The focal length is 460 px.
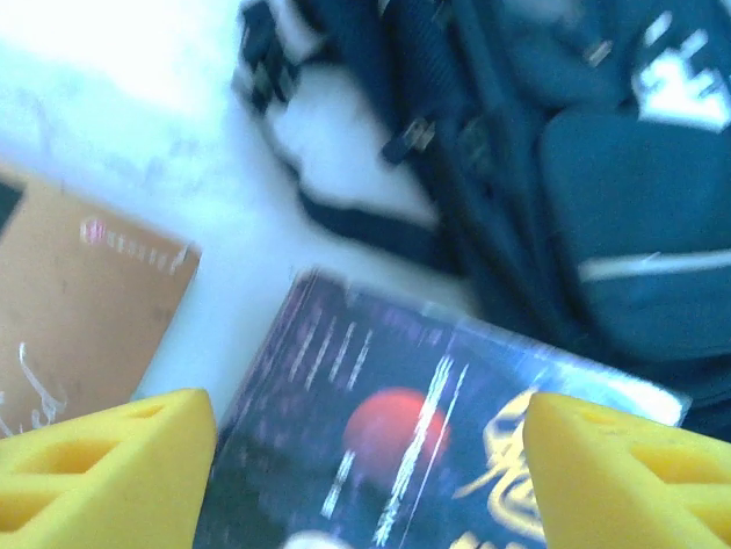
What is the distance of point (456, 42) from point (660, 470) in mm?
240

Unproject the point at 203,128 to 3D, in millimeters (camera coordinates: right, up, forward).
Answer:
(-81, 73, 226)

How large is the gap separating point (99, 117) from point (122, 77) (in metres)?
0.03

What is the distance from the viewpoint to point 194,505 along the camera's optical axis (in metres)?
0.09

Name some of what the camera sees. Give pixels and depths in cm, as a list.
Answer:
- brown-orange book (77,298): 16.9 cm
- bag (622,229): 26.6 cm

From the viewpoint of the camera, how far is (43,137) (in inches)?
7.59

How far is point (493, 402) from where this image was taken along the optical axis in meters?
0.17

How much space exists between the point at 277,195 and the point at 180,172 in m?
0.05

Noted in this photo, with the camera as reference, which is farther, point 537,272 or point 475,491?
point 537,272

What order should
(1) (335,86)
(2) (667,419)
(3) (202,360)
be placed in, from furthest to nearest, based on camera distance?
(1) (335,86) > (3) (202,360) > (2) (667,419)

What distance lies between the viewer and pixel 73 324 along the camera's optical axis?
16.9cm

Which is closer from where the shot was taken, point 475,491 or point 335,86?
point 475,491

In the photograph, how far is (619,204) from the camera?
271mm

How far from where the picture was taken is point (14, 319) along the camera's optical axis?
16.1 centimetres

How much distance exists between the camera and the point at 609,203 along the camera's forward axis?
26.7 cm

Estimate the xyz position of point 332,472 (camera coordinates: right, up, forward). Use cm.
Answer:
(-1.3, -7.5, 17.1)

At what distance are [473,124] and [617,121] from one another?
12.1cm

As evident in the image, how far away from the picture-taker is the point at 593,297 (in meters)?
0.24
